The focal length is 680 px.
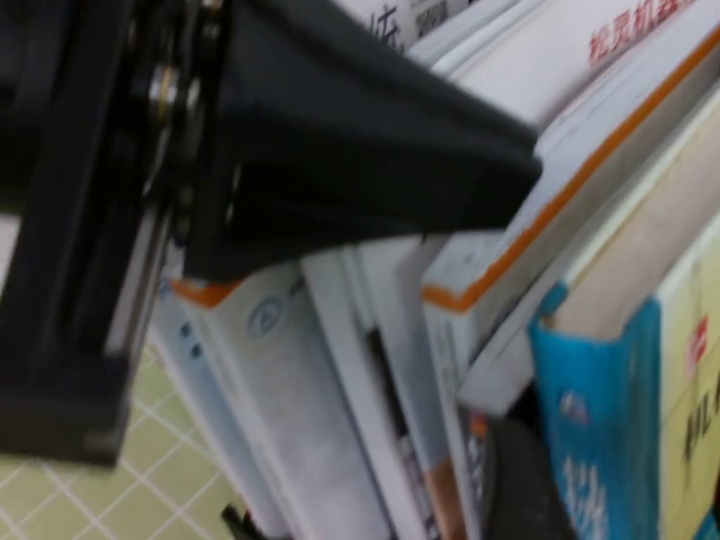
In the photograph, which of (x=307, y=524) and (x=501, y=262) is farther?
(x=307, y=524)

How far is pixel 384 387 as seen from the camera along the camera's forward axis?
0.213m

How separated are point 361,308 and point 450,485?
91 mm

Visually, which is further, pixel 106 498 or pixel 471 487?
pixel 106 498

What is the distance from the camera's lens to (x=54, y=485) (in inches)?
19.97

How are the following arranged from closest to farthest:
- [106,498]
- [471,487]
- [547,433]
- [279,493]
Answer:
1. [547,433]
2. [471,487]
3. [279,493]
4. [106,498]

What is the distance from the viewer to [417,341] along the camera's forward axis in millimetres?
204

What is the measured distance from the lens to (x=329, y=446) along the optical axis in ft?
0.816

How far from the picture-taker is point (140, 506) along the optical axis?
475 mm

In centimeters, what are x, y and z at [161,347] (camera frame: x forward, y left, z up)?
(23.1, 6.4, -2.3)

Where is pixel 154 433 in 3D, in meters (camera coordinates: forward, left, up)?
(0.523, 0.150, -0.119)

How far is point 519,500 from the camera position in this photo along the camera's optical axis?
85mm

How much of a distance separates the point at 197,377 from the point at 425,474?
0.286ft

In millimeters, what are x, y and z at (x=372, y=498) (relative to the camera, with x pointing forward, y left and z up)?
(281, -9, -91)

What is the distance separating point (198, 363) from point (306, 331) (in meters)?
0.045

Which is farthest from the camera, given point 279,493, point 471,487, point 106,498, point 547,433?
point 106,498

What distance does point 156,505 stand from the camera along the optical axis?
47.3 cm

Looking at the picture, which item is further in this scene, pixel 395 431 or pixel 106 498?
pixel 106 498

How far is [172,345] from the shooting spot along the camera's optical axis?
231 mm

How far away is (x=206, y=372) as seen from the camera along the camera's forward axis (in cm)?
24.1

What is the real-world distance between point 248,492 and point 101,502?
9.82 inches

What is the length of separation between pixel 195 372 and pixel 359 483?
8.1 cm

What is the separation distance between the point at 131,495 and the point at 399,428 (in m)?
0.328
